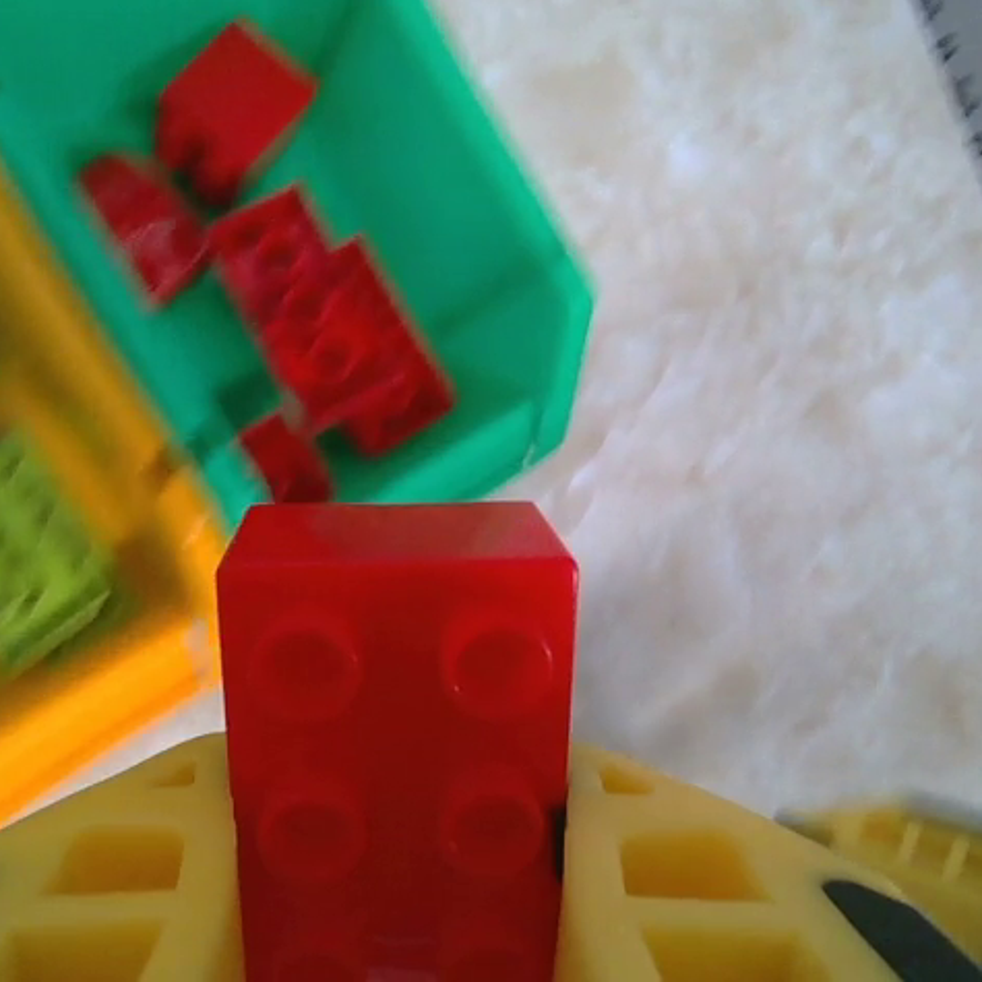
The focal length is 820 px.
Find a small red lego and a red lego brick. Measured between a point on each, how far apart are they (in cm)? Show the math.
Small red lego: at (147, 218), depth ≈ 23.9 cm
Red lego brick: at (395, 635), depth ≈ 7.0 cm
Offset across the image ≈ 11.8 cm
Depth offset = 23.9 − 7.0 = 16.9 cm
Straight-line distance = √(offset across the image² + depth offset²) = √(11.8² + 16.9²) = 20.6 cm
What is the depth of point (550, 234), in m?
0.22
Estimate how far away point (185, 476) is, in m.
0.18
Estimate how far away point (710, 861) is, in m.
0.07
